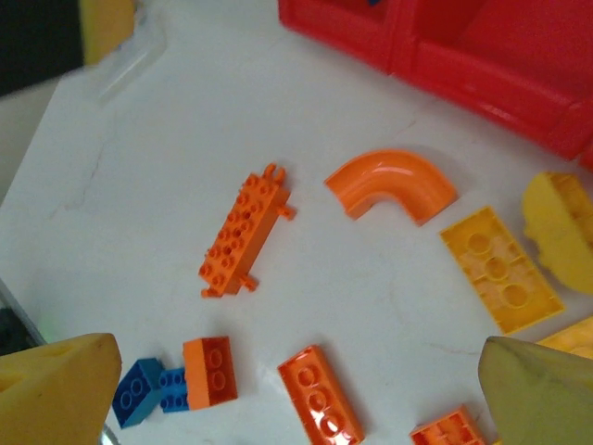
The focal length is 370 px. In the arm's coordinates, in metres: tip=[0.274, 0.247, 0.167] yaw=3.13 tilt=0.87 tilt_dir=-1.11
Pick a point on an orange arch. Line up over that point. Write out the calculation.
Orange arch: pixel (400, 176)
Where the gripper would land: (416, 338)
Gap right in the picture ≈ 0.001 m
Gap up in the picture ≈ 0.102 m
Picture right, in the arm's axes = (cos(yaw), sin(yaw)) = (cos(3.13), sin(3.13)) = (-1.000, 0.012)
Picture up, in the arm's axes = (-sin(yaw), cos(yaw)) = (-0.012, -1.000)
Move = gap right × picture right + gap up × picture up = 0.001 × (-1.000, 0.012) + 0.102 × (-0.012, -1.000) = (-0.002, -0.102) m
New position = tip + move = (0.274, 0.247) + (-0.002, -0.102) = (0.272, 0.145) m
Length of the move = √((-0.002)² + (-0.102)²) = 0.102 m
Lined up before moving (within 0.02 m)? 0.102 ≥ 0.02, so no
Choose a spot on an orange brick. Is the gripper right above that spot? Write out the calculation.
Orange brick: pixel (207, 356)
Where the gripper would land: (416, 338)
Gap right in the picture ≈ -0.146 m
Gap up in the picture ≈ -0.016 m
Picture right, in the arm's axes = (cos(yaw), sin(yaw)) = (cos(3.13), sin(3.13)) = (-1.000, 0.012)
Picture up, in the arm's axes = (-sin(yaw), cos(yaw)) = (-0.012, -1.000)
Move = gap right × picture right + gap up × picture up = -0.146 × (-1.000, 0.012) + (-0.016) × (-0.012, -1.000) = (0.146, 0.014) m
New position = tip + move = (0.274, 0.247) + (0.146, 0.014) = (0.420, 0.261) m
Length of the move = √(0.146² + 0.014²) = 0.147 m
Lined up (within 0.02 m)? 0.147 ≥ 0.02, so no
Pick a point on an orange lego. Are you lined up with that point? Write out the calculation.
Orange lego: pixel (330, 422)
Where the gripper would land: (416, 338)
Gap right in the picture ≈ -0.055 m
Gap up in the picture ≈ -0.052 m
Picture right, in the arm's axes = (cos(yaw), sin(yaw)) = (cos(3.13), sin(3.13)) = (-1.000, 0.012)
Picture up, in the arm's axes = (-sin(yaw), cos(yaw)) = (-0.012, -1.000)
Move = gap right × picture right + gap up × picture up = -0.055 × (-1.000, 0.012) + (-0.052) × (-0.012, -1.000) = (0.056, 0.051) m
New position = tip + move = (0.274, 0.247) + (0.056, 0.051) = (0.330, 0.298) m
Length of the move = √(0.056² + 0.051²) = 0.076 m
Lined up (within 0.02 m)? 0.076 ≥ 0.02, so no
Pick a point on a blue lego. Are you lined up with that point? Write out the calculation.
Blue lego: pixel (136, 398)
Where the gripper would land: (416, 338)
Gap right in the picture ≈ -0.223 m
Gap up in the picture ≈ -0.052 m
Picture right, in the arm's axes = (cos(yaw), sin(yaw)) = (cos(3.13), sin(3.13)) = (-1.000, 0.012)
Picture up, in the arm's axes = (-sin(yaw), cos(yaw)) = (-0.012, -1.000)
Move = gap right × picture right + gap up × picture up = -0.223 × (-1.000, 0.012) + (-0.052) × (-0.012, -1.000) = (0.224, 0.049) m
New position = tip + move = (0.274, 0.247) + (0.224, 0.049) = (0.498, 0.296) m
Length of the move = √(0.224² + 0.049²) = 0.229 m
Lined up (within 0.02 m)? 0.229 ≥ 0.02, so no
